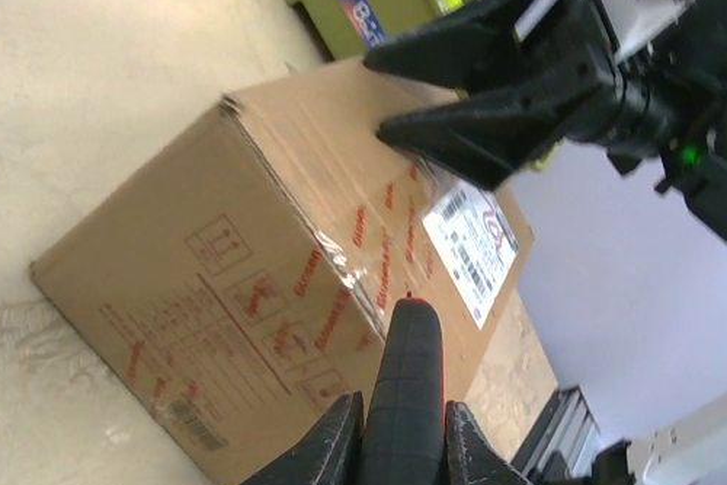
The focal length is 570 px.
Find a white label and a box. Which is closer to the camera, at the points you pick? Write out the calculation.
White label: pixel (466, 225), depth ≈ 37.4 cm
Box: pixel (237, 278), depth ≈ 26.9 cm
Depths: 26.9 < 37.4
Closer to the camera: box
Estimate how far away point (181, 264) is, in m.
0.276
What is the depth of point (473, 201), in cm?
39.8
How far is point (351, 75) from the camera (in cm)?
31.1
